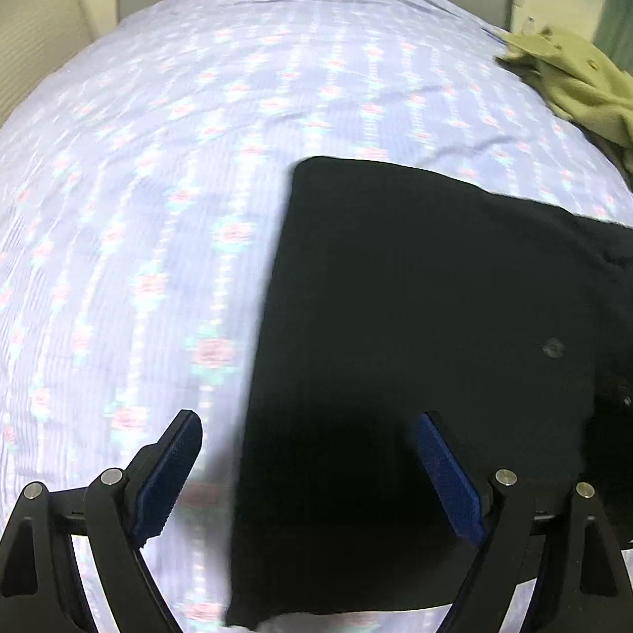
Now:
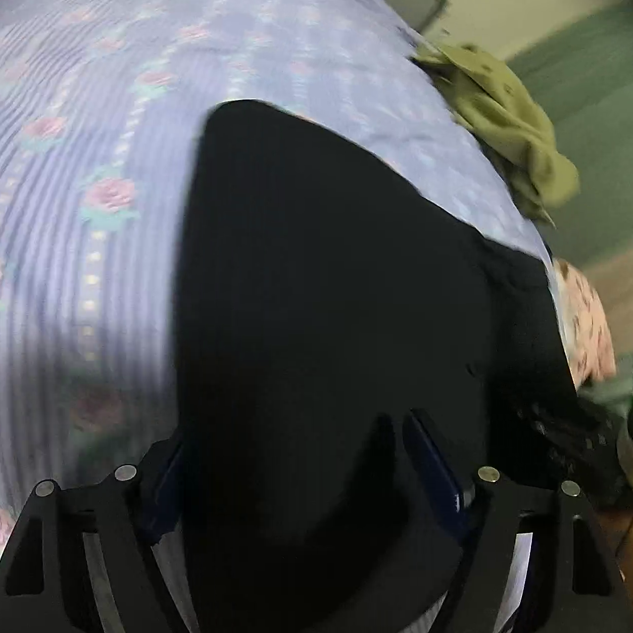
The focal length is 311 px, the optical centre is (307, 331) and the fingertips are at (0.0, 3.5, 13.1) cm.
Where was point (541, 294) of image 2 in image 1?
out of view
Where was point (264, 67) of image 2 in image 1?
[335, 119]
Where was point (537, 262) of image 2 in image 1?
out of view
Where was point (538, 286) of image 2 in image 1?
out of view
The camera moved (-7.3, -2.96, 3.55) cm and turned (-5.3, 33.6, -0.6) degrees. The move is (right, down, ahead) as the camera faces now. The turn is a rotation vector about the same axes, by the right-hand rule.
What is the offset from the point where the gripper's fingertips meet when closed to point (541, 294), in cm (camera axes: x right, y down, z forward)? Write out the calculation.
Same point in image 1: out of view, so can't triangulate
Estimated depth ≈ 20.3 cm
Right of the camera ≈ 19.4 cm
Down from the camera ≈ -3.1 cm
Offset = (right, down, depth) - fingertips = (19.4, -3.1, 20.3) - (0.0, 3.5, 13.1) = (19.4, -6.6, 7.2) cm
Would the fingertips close on that exact spot? no
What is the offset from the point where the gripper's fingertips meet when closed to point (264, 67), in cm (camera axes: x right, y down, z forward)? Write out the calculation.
Same point in image 1: (335, 119)
Lens distortion: too large to triangulate
Estimated depth ≈ 16.6 cm
Right of the camera ≈ -3.2 cm
Down from the camera ≈ -19.6 cm
Offset = (right, down, depth) - fingertips = (-3.2, -19.6, 16.6) - (0.0, 3.5, 13.1) = (-3.2, -23.1, 3.5) cm
Would the fingertips close on that exact spot? no
